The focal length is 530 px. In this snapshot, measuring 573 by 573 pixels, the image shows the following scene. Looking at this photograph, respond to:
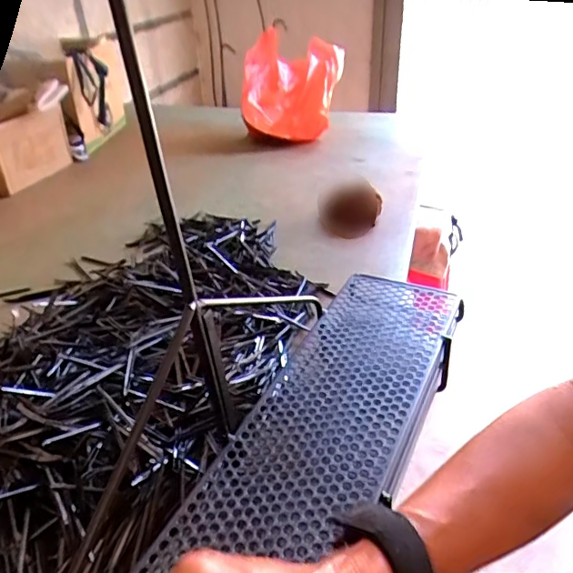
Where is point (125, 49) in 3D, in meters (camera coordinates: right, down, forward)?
(-0.095, -0.139, 0.310)

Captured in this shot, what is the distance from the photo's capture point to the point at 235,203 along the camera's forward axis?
3.341 ft

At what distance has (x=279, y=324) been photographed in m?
0.714

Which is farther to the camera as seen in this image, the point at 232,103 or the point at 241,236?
the point at 232,103

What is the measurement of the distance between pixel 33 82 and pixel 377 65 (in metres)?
0.818

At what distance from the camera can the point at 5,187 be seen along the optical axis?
43.22 inches

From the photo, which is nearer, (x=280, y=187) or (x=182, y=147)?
(x=280, y=187)

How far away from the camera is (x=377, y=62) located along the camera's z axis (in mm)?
1345

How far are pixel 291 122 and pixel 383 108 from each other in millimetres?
336

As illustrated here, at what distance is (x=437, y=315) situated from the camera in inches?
24.81

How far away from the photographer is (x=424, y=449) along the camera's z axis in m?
1.204

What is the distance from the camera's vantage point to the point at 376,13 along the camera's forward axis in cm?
130.1

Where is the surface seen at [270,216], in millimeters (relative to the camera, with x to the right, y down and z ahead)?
(-29, -129, 965)

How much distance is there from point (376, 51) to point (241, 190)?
0.587 meters

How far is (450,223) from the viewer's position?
1224mm

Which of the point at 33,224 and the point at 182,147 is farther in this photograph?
the point at 182,147

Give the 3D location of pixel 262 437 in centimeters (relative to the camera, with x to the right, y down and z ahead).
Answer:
(-2.2, 13.6, 47.7)

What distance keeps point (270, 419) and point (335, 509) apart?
10.6 cm

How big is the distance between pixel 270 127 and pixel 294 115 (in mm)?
66

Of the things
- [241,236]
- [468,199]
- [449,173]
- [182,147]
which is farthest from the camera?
[182,147]

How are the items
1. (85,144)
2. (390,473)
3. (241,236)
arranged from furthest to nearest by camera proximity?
(85,144) → (241,236) → (390,473)

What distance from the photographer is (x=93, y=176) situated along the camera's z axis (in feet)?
4.110

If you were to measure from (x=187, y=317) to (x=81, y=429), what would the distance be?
191mm
